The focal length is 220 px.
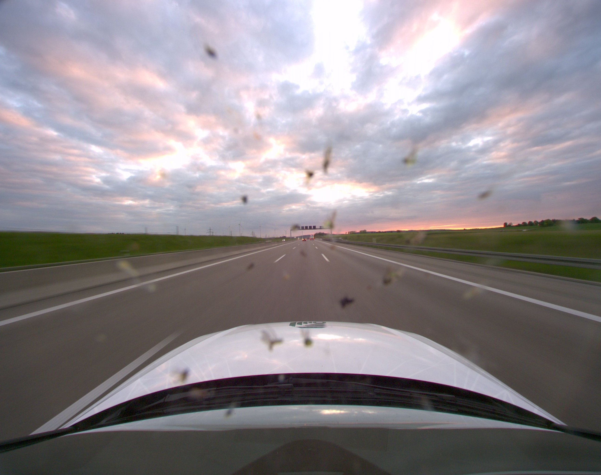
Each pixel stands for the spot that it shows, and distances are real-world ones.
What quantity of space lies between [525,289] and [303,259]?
38.2 feet

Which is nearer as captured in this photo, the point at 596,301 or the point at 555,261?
the point at 596,301

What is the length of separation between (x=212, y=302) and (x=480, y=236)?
18116mm

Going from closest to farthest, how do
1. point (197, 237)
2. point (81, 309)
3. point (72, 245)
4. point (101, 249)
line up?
1. point (81, 309)
2. point (72, 245)
3. point (101, 249)
4. point (197, 237)

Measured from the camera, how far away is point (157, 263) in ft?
34.6

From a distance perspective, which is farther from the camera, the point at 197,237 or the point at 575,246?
the point at 197,237

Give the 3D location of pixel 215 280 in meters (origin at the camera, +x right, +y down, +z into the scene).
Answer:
(-3.31, 1.60, 8.32)

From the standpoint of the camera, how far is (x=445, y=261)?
13203mm

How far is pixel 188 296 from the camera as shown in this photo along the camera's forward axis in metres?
5.97

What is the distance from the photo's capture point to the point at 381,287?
6.65 m

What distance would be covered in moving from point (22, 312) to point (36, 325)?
1.40 m

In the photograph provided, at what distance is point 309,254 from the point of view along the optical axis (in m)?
20.6

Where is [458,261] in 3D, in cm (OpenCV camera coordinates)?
(879, 143, 1281)

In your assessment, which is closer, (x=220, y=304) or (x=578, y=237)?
(x=220, y=304)

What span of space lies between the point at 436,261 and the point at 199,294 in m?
12.5

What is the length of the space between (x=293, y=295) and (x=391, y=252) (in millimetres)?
17930

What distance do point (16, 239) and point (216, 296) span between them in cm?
3430

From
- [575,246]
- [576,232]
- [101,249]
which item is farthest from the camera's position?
[101,249]

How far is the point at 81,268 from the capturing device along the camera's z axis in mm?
7068

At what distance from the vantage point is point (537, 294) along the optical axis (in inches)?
222

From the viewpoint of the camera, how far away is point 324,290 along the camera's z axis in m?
6.44

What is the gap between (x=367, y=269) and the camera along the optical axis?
10476 millimetres

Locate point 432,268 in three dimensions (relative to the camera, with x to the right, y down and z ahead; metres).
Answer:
(5.95, 1.49, 10.45)
